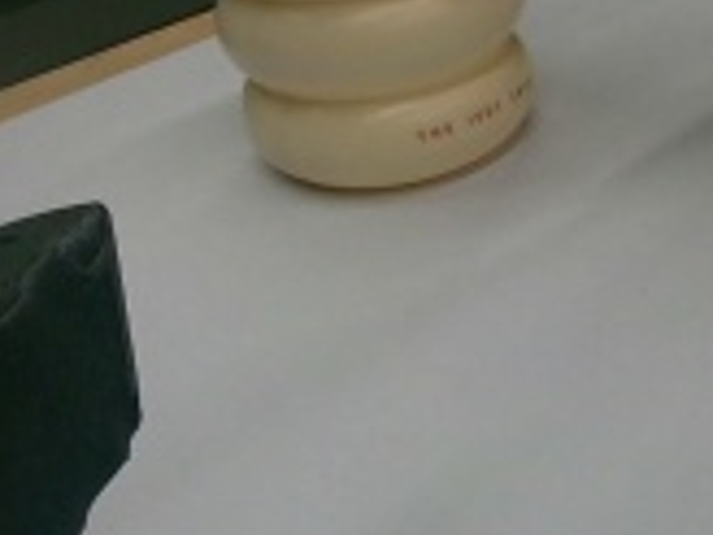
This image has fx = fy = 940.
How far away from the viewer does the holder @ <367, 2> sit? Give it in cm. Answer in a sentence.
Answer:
In this image, the depth of the holder @ <367, 2> is roughly 27.7 cm.
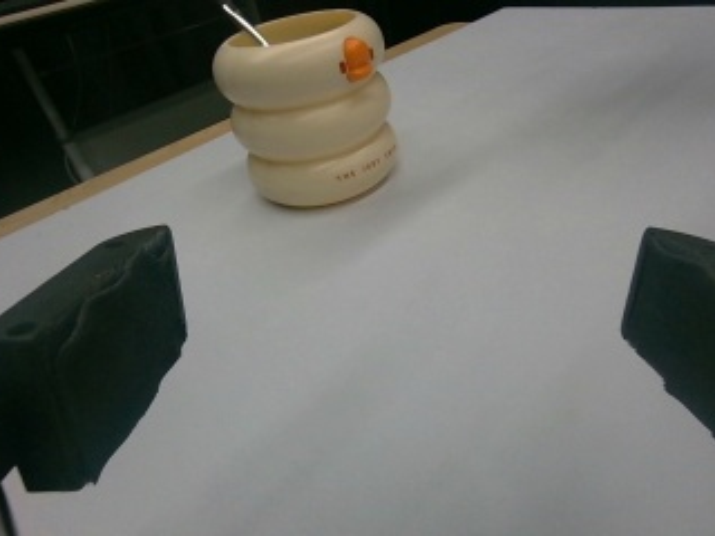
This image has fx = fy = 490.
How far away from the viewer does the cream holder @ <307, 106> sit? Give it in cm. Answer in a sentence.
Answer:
In this image, the depth of the cream holder @ <307, 106> is roughly 26.8 cm.
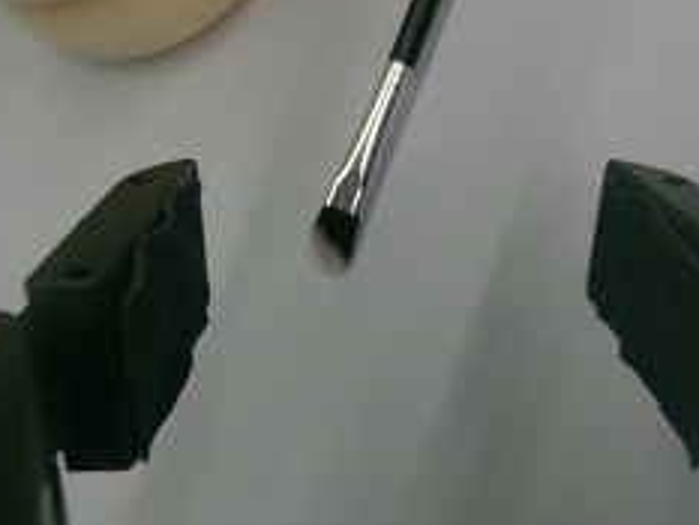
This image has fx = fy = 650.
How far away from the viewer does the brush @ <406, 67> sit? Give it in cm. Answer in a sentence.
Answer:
In this image, the depth of the brush @ <406, 67> is roughly 16.9 cm.
